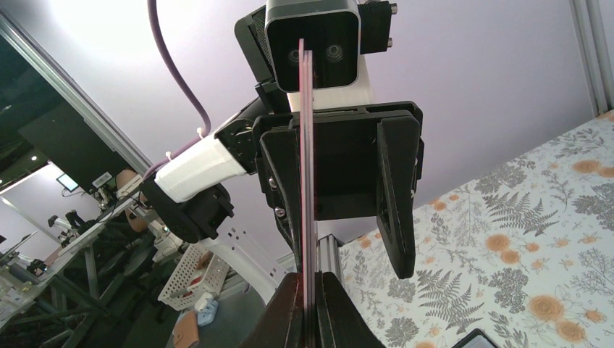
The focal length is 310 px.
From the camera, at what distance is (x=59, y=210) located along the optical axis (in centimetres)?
337.5

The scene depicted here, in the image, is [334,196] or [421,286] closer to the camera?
[334,196]

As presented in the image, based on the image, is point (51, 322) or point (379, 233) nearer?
point (379, 233)

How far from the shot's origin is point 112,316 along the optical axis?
10.145ft

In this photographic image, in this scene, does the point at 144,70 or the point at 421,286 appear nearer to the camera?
the point at 421,286

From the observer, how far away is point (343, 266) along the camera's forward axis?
781 millimetres

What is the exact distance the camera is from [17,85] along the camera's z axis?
120.42 inches

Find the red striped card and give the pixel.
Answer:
(307, 181)

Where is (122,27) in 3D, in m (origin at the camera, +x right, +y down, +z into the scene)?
(-0.400, -0.320, 0.660)

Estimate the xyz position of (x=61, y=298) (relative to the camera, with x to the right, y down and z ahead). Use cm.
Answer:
(-243.6, 119.9, 304.0)

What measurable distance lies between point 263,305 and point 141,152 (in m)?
0.512

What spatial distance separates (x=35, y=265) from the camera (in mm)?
3010

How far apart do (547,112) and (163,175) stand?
0.840m

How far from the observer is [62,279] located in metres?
2.932

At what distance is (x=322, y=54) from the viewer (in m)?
0.149

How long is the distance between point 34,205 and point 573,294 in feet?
14.167

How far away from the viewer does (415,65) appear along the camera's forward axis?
68.5 cm

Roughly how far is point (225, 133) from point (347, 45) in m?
0.202
